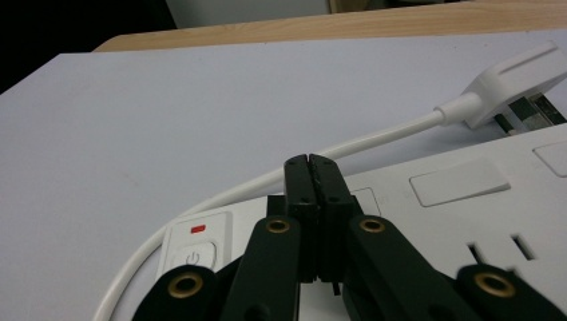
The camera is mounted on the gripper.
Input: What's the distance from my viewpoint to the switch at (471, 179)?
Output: I'd estimate 0.103 m.
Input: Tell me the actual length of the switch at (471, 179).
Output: It's 0.029 m long.
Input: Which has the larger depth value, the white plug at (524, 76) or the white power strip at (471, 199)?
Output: The white plug lies farther out.
